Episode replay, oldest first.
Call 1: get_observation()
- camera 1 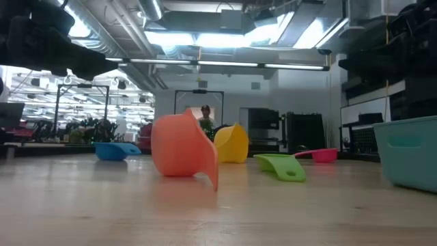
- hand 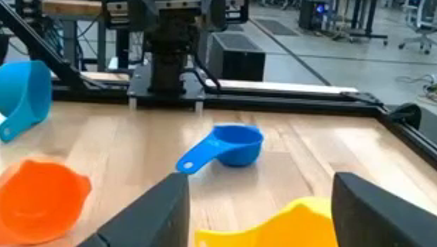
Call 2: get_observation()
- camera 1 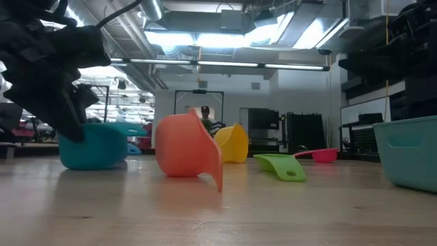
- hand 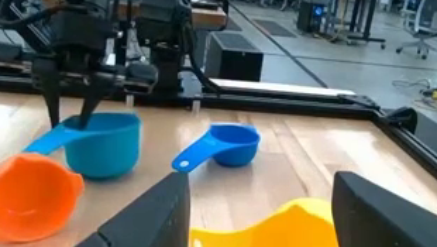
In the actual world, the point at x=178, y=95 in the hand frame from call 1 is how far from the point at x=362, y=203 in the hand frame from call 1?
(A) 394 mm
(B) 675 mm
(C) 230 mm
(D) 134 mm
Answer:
B
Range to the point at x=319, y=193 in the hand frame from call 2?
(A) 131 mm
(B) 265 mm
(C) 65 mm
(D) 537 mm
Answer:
D
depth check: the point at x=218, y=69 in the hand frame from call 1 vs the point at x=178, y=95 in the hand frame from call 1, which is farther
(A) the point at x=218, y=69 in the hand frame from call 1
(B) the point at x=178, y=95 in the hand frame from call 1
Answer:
A
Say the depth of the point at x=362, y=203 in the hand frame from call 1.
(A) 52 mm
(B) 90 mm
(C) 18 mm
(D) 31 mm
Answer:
B
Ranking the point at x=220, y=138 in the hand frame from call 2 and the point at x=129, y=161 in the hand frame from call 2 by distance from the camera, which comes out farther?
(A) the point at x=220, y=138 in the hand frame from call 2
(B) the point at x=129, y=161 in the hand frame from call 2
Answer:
A
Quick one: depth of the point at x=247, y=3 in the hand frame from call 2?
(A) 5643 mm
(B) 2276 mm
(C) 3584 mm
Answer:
A
